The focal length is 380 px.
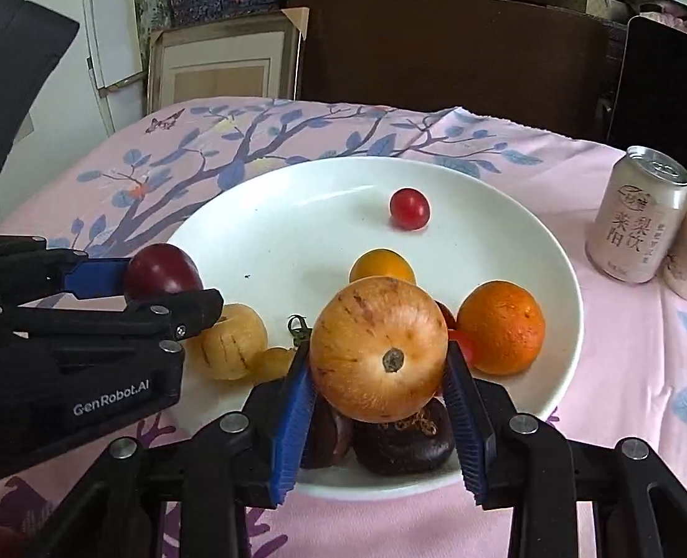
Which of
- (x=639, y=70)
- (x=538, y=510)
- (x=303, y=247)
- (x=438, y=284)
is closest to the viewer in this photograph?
(x=538, y=510)

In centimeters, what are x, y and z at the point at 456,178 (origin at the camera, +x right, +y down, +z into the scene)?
(8.7, -7.7, 28.0)

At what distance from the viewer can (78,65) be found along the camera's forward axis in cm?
92.5

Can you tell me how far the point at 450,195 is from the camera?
0.918 ft

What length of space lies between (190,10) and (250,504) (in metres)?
1.575

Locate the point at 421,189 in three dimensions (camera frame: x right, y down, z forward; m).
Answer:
(0.061, -0.070, 0.291)

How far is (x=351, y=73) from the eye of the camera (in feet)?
3.186

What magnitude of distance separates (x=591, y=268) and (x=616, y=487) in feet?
0.781

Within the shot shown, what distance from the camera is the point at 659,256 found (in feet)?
0.675

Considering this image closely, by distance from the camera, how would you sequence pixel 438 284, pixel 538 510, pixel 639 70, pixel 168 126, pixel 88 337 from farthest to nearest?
pixel 639 70
pixel 168 126
pixel 438 284
pixel 88 337
pixel 538 510

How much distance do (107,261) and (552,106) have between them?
1011mm

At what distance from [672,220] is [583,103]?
806 millimetres

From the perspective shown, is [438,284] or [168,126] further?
[168,126]

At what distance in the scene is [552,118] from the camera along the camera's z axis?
82.6cm

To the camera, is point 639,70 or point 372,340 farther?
point 639,70

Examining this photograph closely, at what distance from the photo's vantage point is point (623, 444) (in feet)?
0.194

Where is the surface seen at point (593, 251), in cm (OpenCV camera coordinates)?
(18.8, -1.9, 24.4)

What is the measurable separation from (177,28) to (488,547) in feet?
4.912

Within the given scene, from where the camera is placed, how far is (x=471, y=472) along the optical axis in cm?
7.2

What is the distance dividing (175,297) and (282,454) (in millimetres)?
93

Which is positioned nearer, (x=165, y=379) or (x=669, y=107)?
(x=165, y=379)

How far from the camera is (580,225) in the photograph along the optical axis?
278 millimetres

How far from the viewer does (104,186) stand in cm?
37.5
